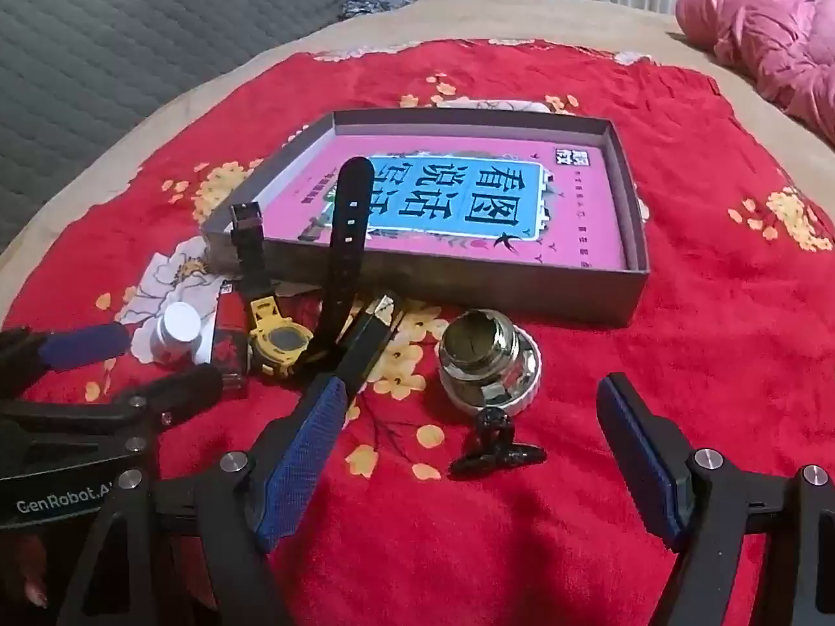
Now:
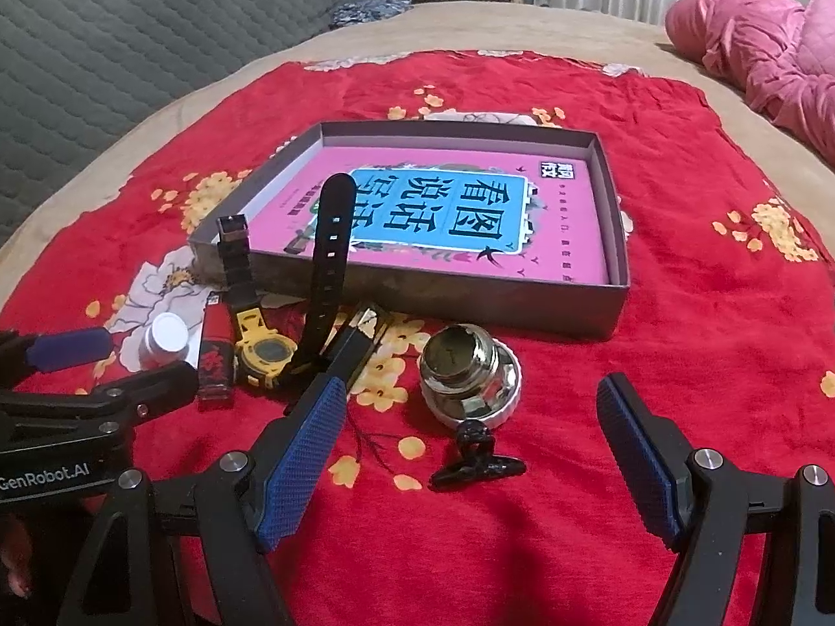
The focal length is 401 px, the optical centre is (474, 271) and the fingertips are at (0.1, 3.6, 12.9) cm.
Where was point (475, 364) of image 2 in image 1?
[496, 350]
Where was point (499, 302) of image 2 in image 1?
[517, 288]
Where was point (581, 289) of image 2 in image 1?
[599, 274]
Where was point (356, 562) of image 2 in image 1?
[372, 552]
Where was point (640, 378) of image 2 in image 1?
[657, 365]
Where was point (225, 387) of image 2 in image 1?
[239, 377]
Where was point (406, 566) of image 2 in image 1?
[421, 556]
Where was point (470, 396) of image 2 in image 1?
[490, 383]
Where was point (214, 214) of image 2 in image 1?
[226, 203]
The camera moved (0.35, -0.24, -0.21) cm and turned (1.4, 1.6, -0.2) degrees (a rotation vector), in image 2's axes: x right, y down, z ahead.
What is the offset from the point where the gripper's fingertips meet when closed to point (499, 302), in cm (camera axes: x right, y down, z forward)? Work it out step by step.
In image 1: (517, 288)
Lens distortion: small
Corrected for the turn = (517, 288) rotated by (-1.4, -1.6, 0.2) degrees = (506, 298)
Disparity in x = 506 - 499 = 7 px, too small to triangulate
Depth by eye: about 22.0 cm
Right of the camera = (x - centre x) * depth / focal length = (499 - 474) * 22.0 / 401 = 1.4 cm
Down from the camera = (y - centre y) * depth / focal length = (302 - 271) * 22.0 / 401 = 1.7 cm
From the fingertips = (right, down, depth) - fingertips = (1.4, 1.7, 22.0) - (0.1, 3.6, 12.9) = (1.3, -1.9, 9.1) cm
Would the fingertips close on that exact spot? no
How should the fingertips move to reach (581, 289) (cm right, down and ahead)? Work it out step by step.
In image 1: (599, 274)
Lens distortion: small
Corrected for the turn = (599, 274) rotated by (-1.4, -1.6, 0.2) degrees = (587, 284)
Disparity in x = 587 - 581 = 6 px, too small to triangulate
Depth by eye: about 20.5 cm
Right of the camera = (x - centre x) * depth / focal length = (581 - 474) * 20.5 / 401 = 5.5 cm
Down from the camera = (y - centre y) * depth / focal length = (289 - 271) * 20.5 / 401 = 0.9 cm
From the fingertips = (right, down, depth) - fingertips = (5.5, 0.9, 20.5) - (0.1, 3.6, 12.9) = (5.4, -2.7, 7.6) cm
Would the fingertips close on that exact spot? no
